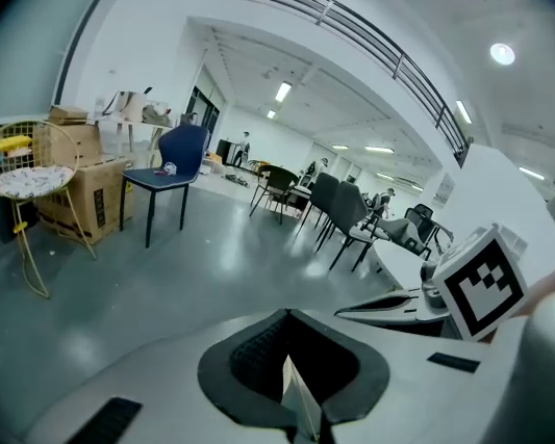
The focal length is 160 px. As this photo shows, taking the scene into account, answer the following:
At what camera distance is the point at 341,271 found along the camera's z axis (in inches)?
62.19

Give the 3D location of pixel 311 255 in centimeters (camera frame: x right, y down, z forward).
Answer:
(38.0, 36.8, 168.7)

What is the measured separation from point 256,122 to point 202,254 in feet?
19.150

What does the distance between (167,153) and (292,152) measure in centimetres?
535.4

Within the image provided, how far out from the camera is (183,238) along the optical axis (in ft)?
3.817

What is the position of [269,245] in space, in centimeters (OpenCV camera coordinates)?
(-8.4, 23.7, 154.4)

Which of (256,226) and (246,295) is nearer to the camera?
(246,295)

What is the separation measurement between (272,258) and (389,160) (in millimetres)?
5208

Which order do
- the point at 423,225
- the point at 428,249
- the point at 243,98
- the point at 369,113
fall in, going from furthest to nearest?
the point at 243,98 → the point at 369,113 → the point at 423,225 → the point at 428,249

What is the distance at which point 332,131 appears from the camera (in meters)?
4.690

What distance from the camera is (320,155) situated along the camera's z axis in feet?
18.277

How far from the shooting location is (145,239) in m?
0.970

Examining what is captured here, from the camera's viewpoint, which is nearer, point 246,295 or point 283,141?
point 246,295

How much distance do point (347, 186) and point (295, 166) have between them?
4.943 metres

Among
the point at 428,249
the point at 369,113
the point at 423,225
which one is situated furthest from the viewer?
the point at 369,113

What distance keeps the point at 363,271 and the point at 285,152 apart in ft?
17.330

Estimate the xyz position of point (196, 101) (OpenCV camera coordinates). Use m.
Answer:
(-2.219, -3.297, 3.481)

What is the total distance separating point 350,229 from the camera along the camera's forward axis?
4.351 ft

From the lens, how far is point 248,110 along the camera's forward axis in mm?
5226

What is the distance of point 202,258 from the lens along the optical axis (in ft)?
3.478

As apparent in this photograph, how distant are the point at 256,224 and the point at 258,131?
500.1cm

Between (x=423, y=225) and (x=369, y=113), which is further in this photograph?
(x=369, y=113)

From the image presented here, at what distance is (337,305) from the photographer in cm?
109.1
